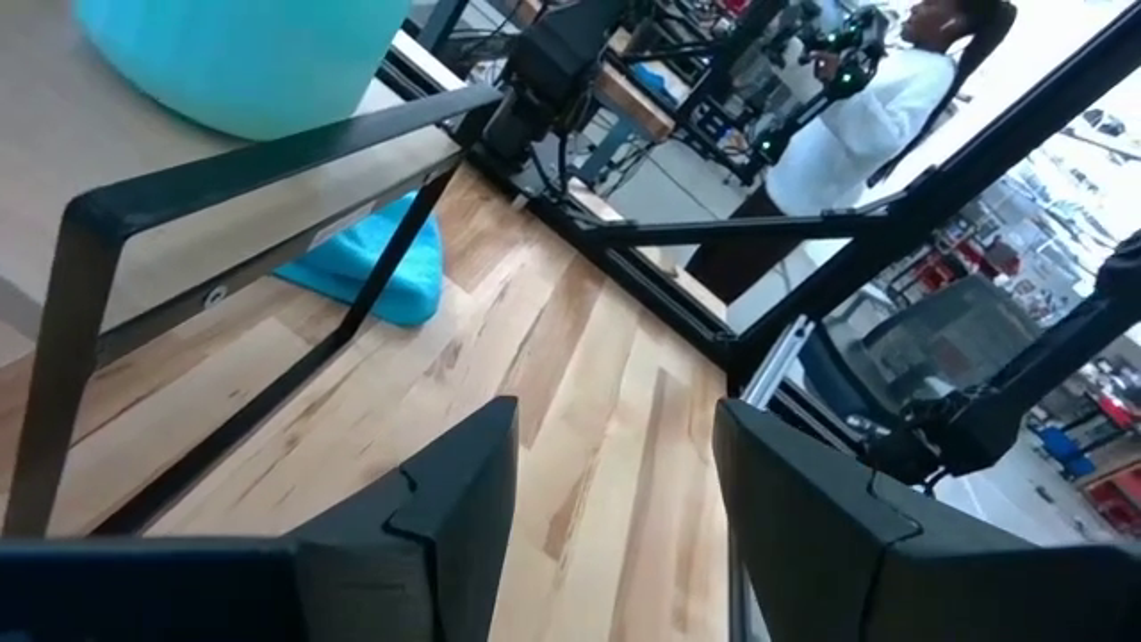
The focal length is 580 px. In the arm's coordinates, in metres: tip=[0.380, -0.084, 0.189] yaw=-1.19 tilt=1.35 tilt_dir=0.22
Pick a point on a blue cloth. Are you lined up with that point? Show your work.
Blue cloth: pixel (330, 270)
Where the gripper would land if lowered vertically: below the image
Error right in the image: about -0.071 m
Error up in the image: about 0.246 m
Image right, in the arm's axes = (cos(yaw), sin(yaw)) = (cos(-1.19), sin(-1.19)) = (0.372, -0.928)
Image up, in the arm's axes = (-sin(yaw), cos(yaw)) = (0.928, 0.372)
Move = error right * image right + error up * image up = -0.071 * (0.372, -0.928) + 0.246 * (0.928, 0.372) = (0.202, 0.157) m
Target = tip + move = (0.380, -0.084) + (0.202, 0.157) = (0.582, 0.073) m
Length of the move = sqrt(0.202^2 + 0.157^2) = 0.256 m
Lined up (within 0.02 m)? 0.256 >= 0.02, so no
